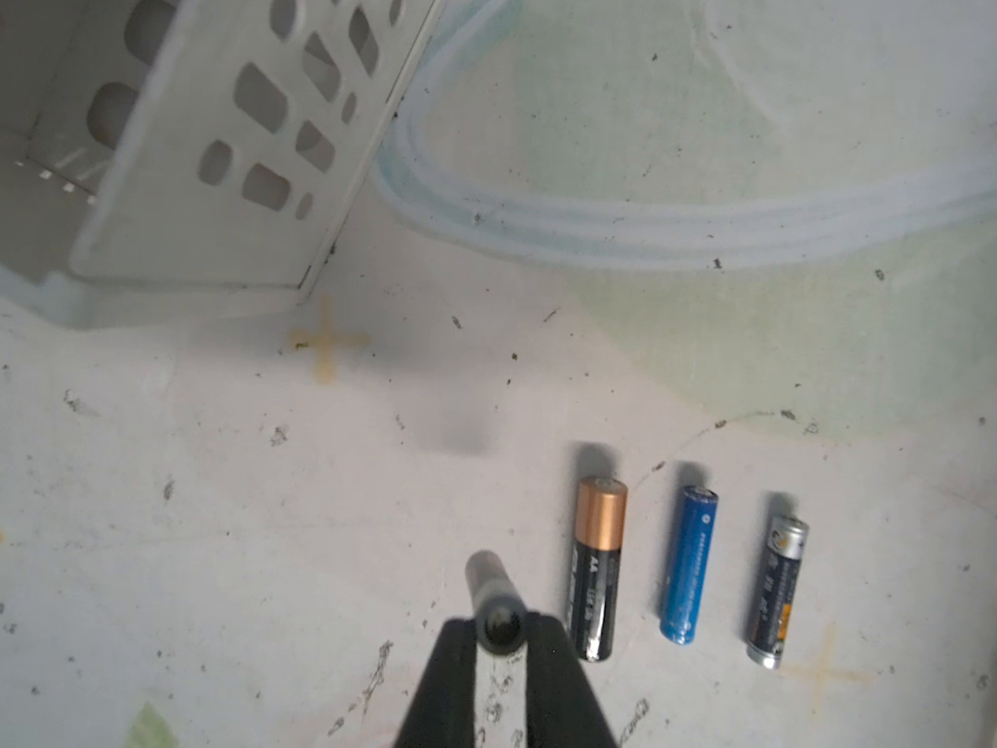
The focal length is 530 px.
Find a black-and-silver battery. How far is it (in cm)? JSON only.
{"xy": [787, 531], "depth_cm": 15.8}
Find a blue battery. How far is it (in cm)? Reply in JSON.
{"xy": [698, 501], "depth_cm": 15.6}
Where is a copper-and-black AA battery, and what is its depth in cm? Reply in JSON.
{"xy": [603, 492], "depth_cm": 15.2}
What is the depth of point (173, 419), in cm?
15.8
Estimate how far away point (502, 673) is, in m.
0.17
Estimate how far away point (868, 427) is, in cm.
16.5
